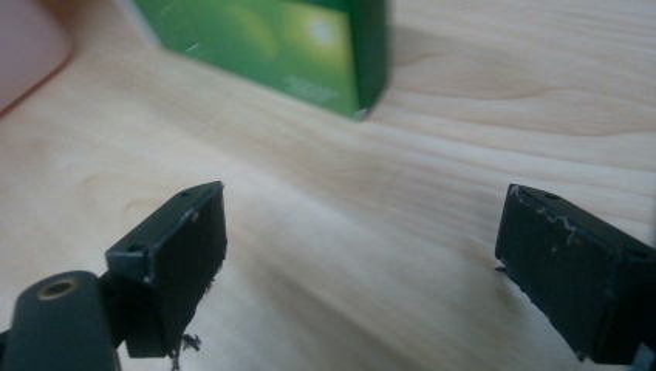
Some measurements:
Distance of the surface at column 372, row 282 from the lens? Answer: 0.109 m
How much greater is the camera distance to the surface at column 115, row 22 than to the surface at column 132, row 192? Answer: 0.071 m
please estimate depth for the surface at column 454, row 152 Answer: 0.128 m
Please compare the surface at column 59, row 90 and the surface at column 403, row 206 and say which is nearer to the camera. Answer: the surface at column 403, row 206
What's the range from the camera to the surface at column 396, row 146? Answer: 0.134 m
